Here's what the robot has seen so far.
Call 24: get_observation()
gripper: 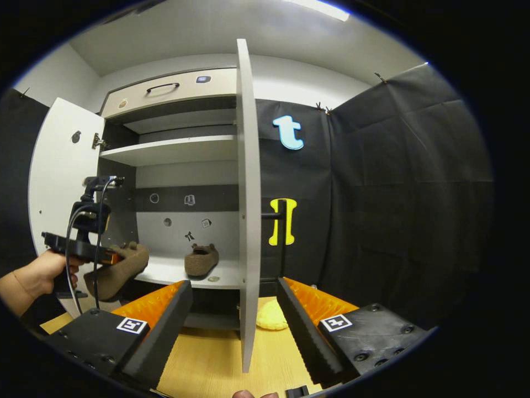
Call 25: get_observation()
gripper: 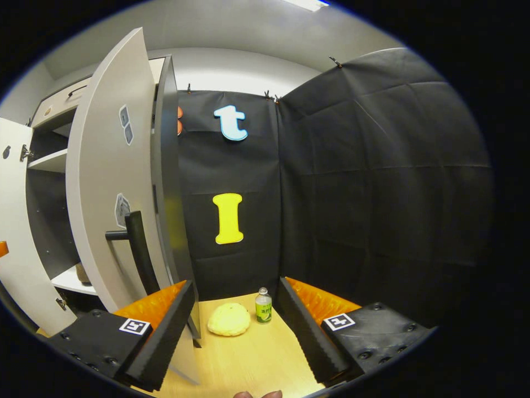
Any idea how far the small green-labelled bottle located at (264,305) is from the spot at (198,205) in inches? 27.3 inches.
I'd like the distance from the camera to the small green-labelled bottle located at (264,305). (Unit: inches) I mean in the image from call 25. 23.0 inches.
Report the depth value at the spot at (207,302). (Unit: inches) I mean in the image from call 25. 29.6 inches.
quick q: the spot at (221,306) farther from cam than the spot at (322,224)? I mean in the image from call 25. No.
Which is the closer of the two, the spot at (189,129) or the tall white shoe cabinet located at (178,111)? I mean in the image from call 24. The tall white shoe cabinet located at (178,111).
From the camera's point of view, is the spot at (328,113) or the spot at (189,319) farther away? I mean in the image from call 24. The spot at (328,113).
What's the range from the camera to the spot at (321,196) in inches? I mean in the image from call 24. 47.4 inches.
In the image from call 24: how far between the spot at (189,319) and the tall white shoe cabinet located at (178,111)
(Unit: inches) 31.9 inches.
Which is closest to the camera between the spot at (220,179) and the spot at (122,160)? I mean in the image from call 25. The spot at (122,160).
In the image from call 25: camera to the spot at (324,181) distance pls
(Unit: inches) 34.0 inches.
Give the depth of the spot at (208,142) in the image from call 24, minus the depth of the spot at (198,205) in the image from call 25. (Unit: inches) -19.9 inches.
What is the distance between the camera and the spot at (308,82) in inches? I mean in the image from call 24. 48.9 inches.
